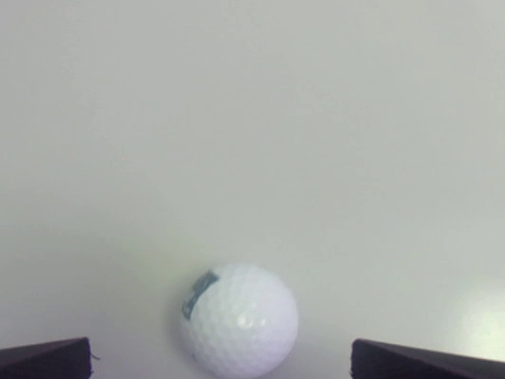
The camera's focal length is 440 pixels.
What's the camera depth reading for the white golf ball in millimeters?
143
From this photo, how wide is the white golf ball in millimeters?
41
